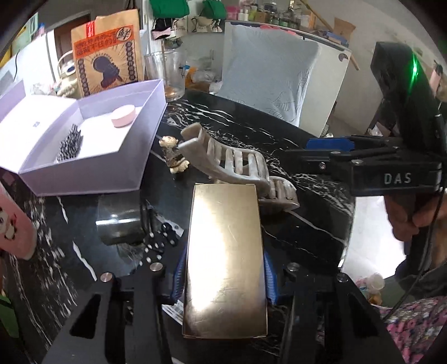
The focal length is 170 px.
<question>Could you tell me how far apart the black marble table at (293, 135) and the pink round case at (124, 115) really are in cm?</question>
<answer>Approximately 28.8 centimeters.</answer>
<question>Estimate, in the real 3D scene, the distance from the dotted black clip at (159, 243) to the open lavender box at (84, 179). Give it in cm.</question>
<answer>roughly 12.8 centimeters</answer>
<question>Quick one: depth of the black marble table at (293, 135) in cm?</question>
<answer>It's 26.0 centimeters away.</answer>
<question>what is distance of the gold box at (226, 252) to the camera
Give it in cm.</question>
<answer>Close to 9.1 centimeters.</answer>
<question>How far is the pink round case at (124, 115) from where the picture was taken in cm?</question>
<answer>About 23.7 centimeters.</answer>
